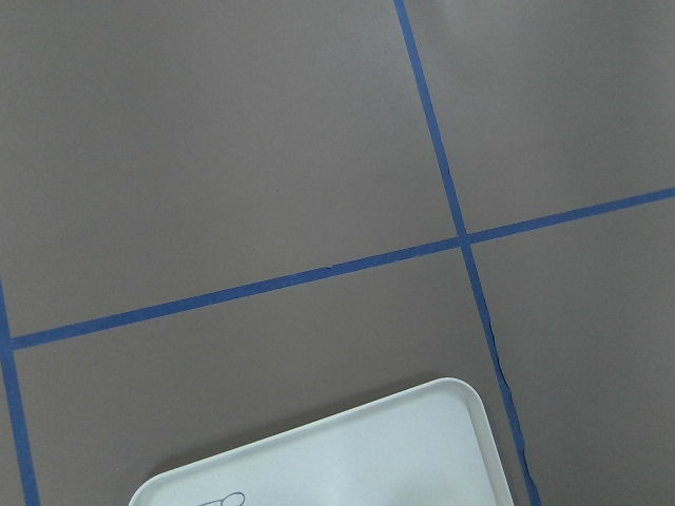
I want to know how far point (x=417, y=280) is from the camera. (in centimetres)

45.6 centimetres

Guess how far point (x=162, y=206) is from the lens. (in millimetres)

424 millimetres

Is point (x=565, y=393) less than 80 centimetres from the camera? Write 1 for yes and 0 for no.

1

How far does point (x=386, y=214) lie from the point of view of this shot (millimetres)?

460 millimetres

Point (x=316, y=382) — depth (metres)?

0.426 metres

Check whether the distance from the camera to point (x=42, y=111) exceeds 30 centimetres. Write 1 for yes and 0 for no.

1

